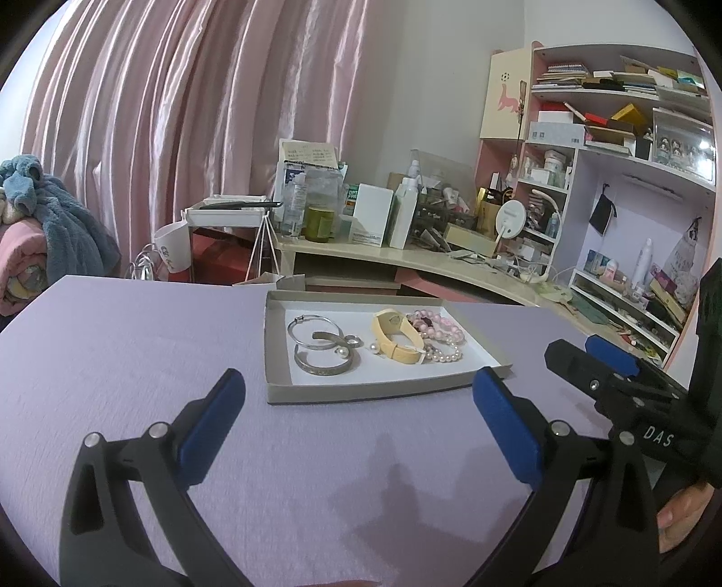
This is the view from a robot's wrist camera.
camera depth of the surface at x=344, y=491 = 165 mm
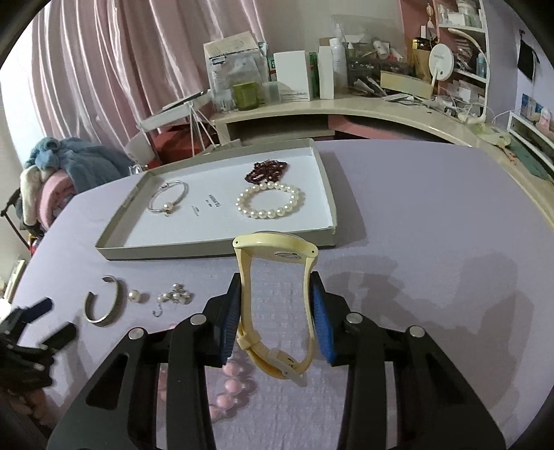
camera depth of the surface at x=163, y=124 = 568 mm
